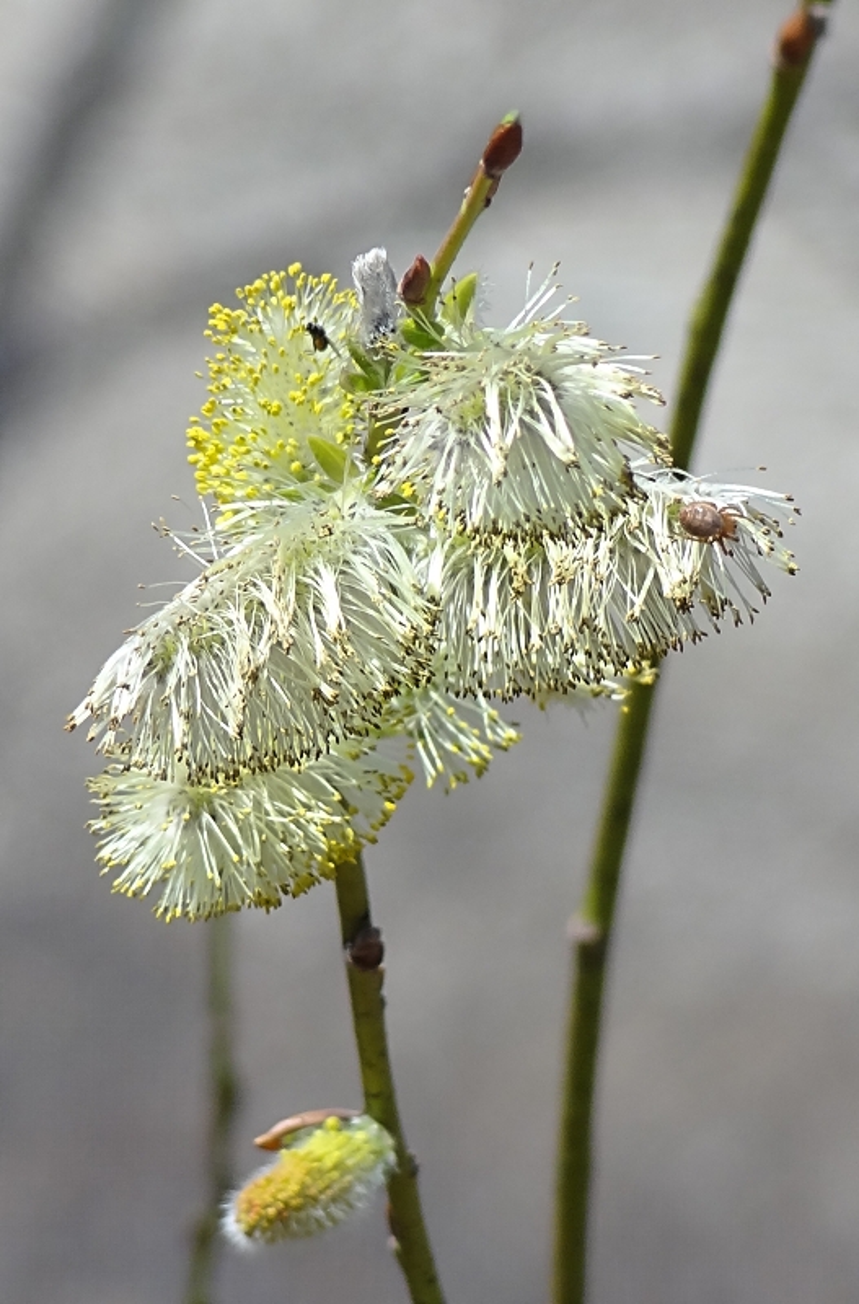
Next: the reddish brown bud casing at pixel (297, 1125) or the cluster of catkins at pixel (393, 577), which is closer to the camera?
Answer:
That's the cluster of catkins.
Estimate how far from the lens the green stem at pixel (732, 258) is.
Answer:
It's 151 millimeters away.
How wide do my fingers need to spread to hold the cluster of catkins at pixel (393, 577)?
Answer:
Roughly 56 millimeters.
